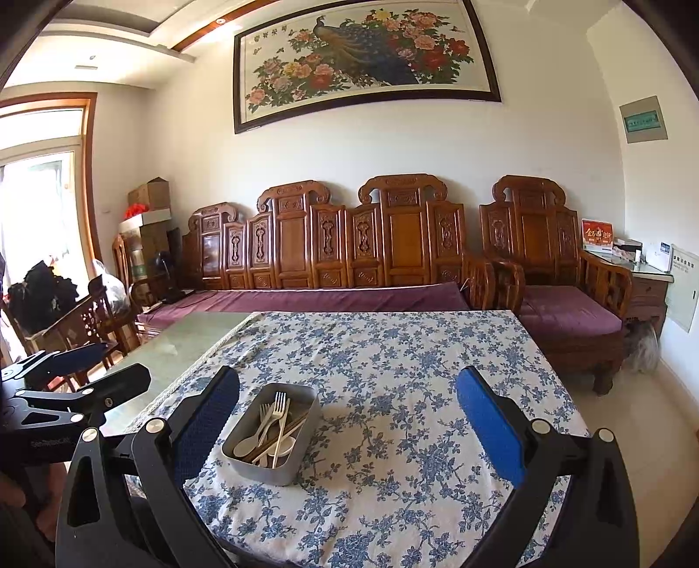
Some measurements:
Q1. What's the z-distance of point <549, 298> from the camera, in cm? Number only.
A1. 106.5

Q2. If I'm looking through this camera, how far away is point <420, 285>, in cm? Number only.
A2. 151.0

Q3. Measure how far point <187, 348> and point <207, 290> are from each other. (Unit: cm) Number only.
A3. 122.3

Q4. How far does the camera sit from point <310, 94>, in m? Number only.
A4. 1.394

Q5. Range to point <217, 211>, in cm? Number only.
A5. 179.8

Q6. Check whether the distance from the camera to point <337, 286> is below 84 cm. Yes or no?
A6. No

